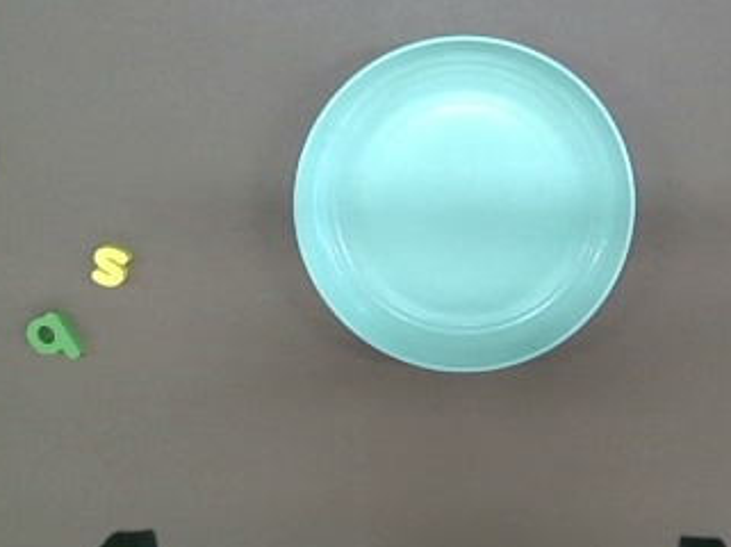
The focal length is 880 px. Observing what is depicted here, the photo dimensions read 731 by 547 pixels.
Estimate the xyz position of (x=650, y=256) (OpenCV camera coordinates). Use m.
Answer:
(0.176, -0.010, 0.529)

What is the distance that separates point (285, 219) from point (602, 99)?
20.5 centimetres

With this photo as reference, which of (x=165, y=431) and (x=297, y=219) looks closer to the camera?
(x=297, y=219)

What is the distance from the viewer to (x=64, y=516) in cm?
61.3

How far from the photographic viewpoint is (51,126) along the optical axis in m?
0.55

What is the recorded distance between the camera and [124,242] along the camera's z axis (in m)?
0.56

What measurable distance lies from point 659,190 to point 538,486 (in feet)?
0.68

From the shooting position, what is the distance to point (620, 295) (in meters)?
0.54

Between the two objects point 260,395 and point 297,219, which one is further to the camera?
point 260,395

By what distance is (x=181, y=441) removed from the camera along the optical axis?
0.59 meters

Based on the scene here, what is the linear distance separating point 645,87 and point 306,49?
7.97 inches

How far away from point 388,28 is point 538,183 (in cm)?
12.8

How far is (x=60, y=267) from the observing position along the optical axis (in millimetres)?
572

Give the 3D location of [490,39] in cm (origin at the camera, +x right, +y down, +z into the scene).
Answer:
(7.0, -13.1, 48.6)

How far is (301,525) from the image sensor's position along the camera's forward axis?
0.60m

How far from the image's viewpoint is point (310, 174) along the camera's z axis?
516 mm

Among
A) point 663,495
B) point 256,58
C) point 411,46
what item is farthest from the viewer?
point 663,495

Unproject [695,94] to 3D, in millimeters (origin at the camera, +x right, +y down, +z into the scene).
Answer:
(197, -107, 503)

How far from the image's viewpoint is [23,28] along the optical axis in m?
0.54

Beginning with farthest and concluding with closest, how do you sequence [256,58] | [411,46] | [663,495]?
[663,495] → [256,58] → [411,46]

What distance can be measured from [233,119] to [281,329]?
0.13 m

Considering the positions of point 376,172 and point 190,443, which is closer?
point 376,172

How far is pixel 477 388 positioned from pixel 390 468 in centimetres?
7.8
